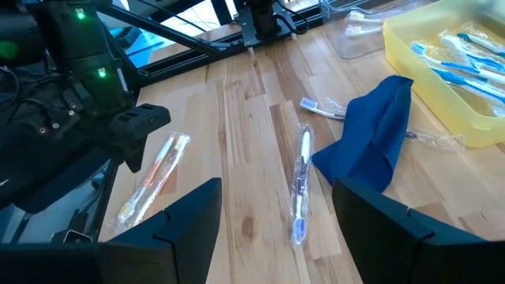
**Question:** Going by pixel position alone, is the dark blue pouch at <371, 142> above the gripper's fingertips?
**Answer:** Yes.

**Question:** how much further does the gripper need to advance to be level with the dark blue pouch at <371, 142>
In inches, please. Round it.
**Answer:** 9 in from the fingertips.

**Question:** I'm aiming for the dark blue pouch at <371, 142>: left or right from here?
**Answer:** Right for the dark blue pouch at <371, 142>.

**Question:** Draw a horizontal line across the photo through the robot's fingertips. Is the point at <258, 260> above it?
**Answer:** No.

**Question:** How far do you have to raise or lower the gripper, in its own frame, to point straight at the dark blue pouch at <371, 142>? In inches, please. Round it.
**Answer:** Move the gripper 3 in down.

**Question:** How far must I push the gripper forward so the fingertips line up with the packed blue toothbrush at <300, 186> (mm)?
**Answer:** It's 215 mm.

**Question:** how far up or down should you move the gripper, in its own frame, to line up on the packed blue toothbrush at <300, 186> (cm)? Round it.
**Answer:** It's 13 cm down.

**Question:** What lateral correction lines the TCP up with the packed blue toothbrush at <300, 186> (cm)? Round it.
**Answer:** I'd say 5 cm to the right.

